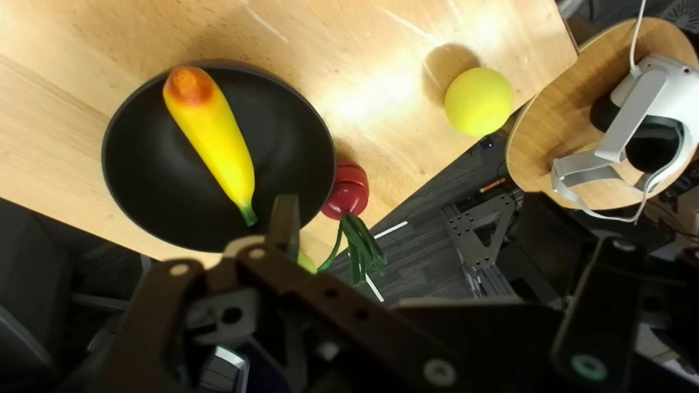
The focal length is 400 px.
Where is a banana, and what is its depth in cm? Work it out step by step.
Pixel: (215, 142)
Endpoints: (199, 156), (239, 129)
Size in the image = √((239 − 199)² + (156 − 129)²) = 48 px
Physical size ≈ 3.4 cm
Depth = focal length × physical size ÷ size in the image = 400 × 3.4 ÷ 48 = 28.3 cm
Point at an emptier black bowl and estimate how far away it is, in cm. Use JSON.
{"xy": [159, 164], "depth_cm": 32.8}
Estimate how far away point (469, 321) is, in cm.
8.8
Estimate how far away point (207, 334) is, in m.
0.100
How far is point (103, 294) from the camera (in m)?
1.541
